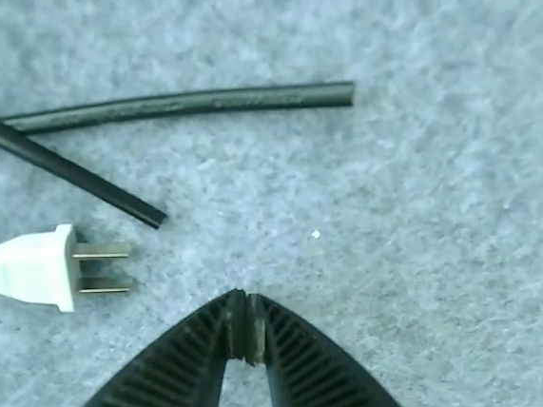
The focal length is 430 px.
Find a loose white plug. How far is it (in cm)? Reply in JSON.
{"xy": [31, 268], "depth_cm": 11.3}
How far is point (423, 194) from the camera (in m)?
0.115
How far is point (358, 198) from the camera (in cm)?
11.5
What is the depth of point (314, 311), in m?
0.133
